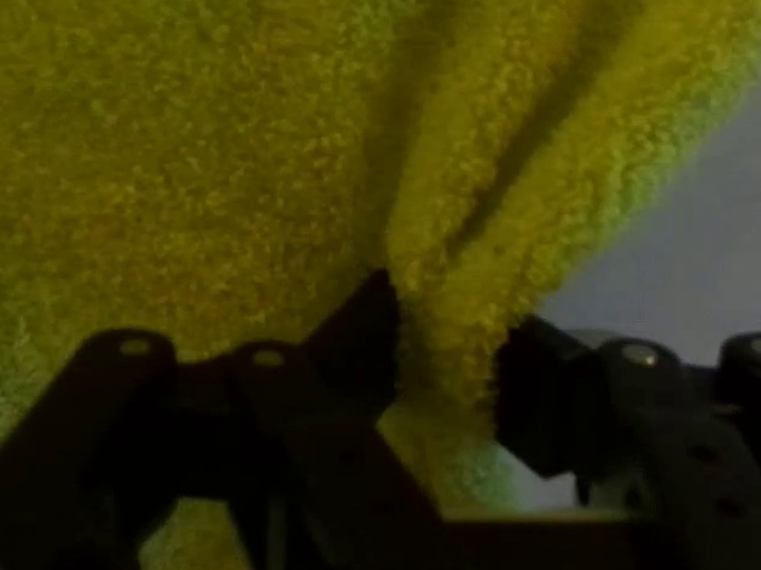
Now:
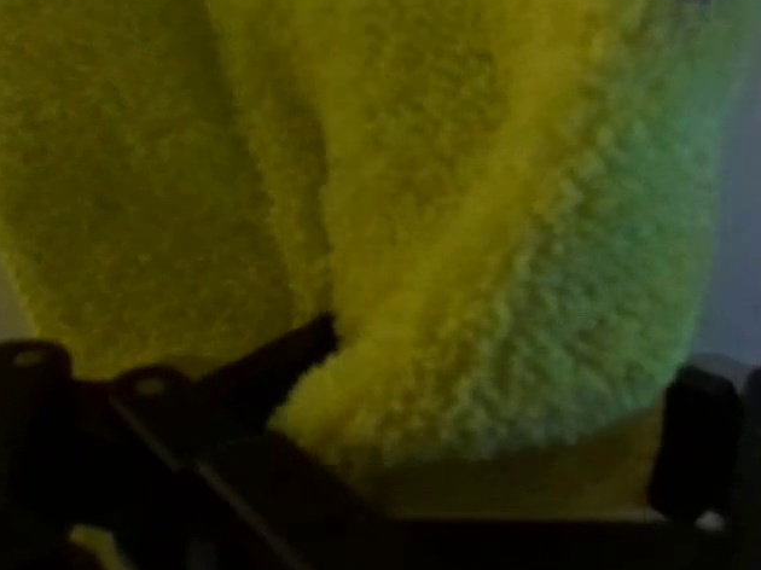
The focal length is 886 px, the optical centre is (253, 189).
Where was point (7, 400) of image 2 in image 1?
on the gripper
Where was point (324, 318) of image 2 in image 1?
moved
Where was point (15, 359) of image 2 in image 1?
on the gripper
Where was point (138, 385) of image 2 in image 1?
on the gripper
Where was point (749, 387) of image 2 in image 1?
on the gripper
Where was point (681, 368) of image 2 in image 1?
on the gripper
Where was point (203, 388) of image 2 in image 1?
on the gripper
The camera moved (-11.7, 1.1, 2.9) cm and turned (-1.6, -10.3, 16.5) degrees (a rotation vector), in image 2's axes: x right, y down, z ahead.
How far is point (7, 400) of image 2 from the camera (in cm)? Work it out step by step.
Match in image 1: it moves with the camera, so can't triangulate
Depth ≈ 11.1 cm
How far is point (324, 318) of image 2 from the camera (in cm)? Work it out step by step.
Match in image 1: it moved, so can't triangulate
Depth ≈ 13.8 cm
